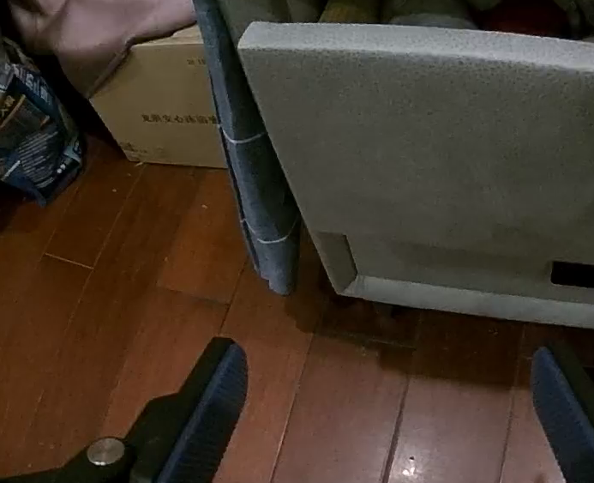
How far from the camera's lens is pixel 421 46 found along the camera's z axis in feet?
0.606

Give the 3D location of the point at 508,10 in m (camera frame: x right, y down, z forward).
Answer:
(0.129, -0.145, 0.288)

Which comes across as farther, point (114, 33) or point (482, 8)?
point (114, 33)

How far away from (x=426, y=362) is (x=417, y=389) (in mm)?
32

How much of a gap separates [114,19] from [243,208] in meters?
0.343

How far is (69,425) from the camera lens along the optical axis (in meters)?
0.614

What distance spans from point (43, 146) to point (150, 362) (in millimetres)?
384

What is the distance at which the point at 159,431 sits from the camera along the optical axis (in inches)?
3.38

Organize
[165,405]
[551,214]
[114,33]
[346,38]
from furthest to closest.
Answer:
[114,33], [551,214], [346,38], [165,405]

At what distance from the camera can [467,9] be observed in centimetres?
29.3

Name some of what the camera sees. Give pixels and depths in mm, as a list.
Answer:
- cardboard box (164, 108): 658 mm

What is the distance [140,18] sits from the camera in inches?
21.99

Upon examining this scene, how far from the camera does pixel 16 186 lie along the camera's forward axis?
800mm

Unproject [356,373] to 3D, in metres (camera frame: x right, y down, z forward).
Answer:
(0.062, 0.146, 0.566)

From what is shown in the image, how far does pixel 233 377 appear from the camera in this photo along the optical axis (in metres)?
0.108

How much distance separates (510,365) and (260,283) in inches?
12.25

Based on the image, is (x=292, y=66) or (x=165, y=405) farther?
(x=292, y=66)

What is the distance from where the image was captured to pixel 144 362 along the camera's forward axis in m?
0.633
